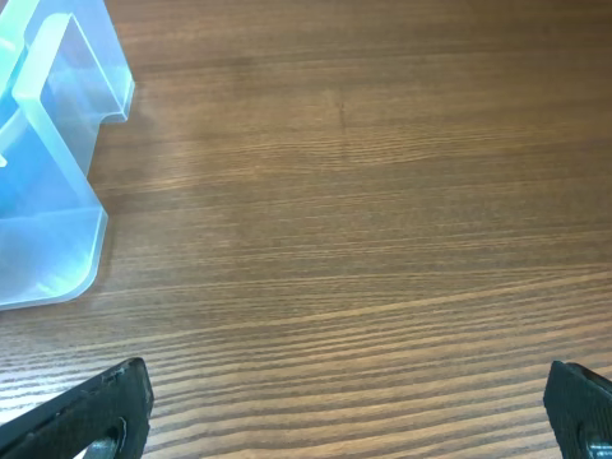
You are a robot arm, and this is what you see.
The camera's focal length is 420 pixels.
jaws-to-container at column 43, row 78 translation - Left by 7.1 inches / up by 2.1 inches / forward by 6.8 inches
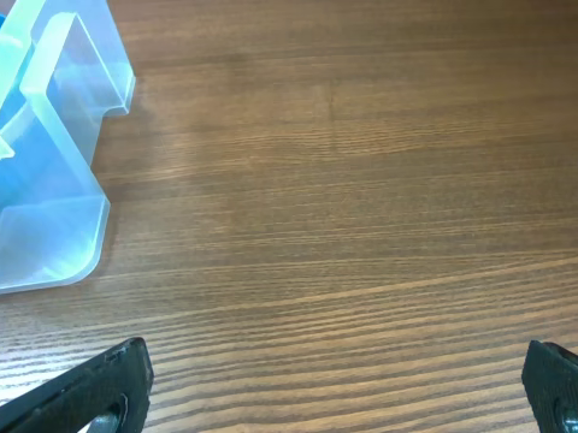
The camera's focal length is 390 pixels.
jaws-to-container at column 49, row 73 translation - Left by 7.1 inches / up by 2.1 inches / forward by 6.8 inches
